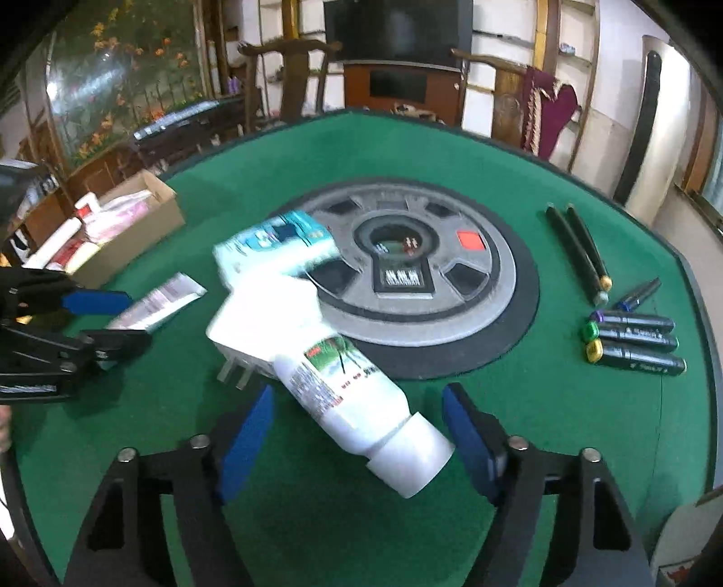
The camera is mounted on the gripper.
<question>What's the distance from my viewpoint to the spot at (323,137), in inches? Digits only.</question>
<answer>15.7</answer>
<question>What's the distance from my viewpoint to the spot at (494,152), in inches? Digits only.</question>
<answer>15.2</answer>
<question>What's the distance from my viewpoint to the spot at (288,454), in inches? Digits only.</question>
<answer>4.4</answer>
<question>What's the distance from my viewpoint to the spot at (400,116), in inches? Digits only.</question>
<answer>20.2</answer>
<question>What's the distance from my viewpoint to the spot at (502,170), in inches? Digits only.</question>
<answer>12.9</answer>
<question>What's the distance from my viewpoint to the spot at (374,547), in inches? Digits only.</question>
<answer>3.4</answer>
